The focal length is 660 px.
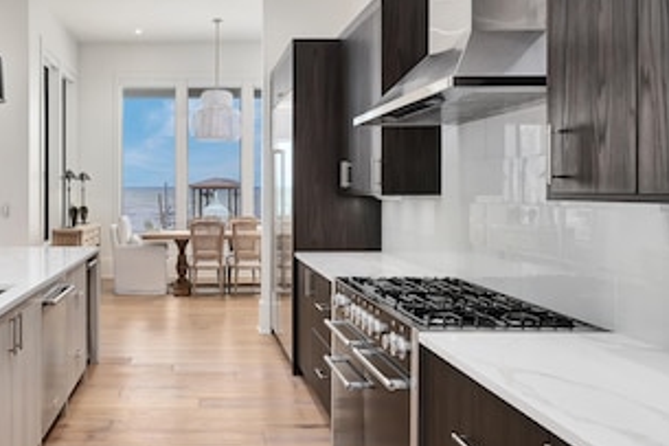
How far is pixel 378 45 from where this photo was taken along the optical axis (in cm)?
358

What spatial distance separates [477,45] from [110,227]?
732cm

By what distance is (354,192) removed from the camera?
449cm

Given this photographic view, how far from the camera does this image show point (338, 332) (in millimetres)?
3005

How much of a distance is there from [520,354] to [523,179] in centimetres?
109

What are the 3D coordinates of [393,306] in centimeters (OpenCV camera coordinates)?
(18, 29, 241)

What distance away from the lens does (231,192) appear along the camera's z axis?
9.16 metres

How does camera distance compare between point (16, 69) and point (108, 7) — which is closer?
point (16, 69)

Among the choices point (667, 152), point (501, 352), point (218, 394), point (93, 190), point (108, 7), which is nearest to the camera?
point (667, 152)

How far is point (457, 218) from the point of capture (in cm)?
343

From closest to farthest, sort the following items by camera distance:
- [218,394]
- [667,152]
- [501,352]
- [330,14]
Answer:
[667,152] < [501,352] < [218,394] < [330,14]

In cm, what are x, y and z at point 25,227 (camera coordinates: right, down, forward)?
(-300, 5, 599)

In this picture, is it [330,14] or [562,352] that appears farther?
[330,14]

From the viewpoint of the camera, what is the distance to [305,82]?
4550mm

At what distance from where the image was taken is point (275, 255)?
18.3 ft

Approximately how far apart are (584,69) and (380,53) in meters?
2.01

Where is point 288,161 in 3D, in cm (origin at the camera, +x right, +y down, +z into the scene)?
(-35, -44, 470)

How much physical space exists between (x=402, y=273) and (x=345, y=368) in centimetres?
89

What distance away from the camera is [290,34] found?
18.9 feet

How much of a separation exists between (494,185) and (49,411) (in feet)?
7.65

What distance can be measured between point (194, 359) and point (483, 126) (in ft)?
9.48

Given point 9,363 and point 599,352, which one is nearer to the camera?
point 599,352

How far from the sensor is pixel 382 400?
246cm
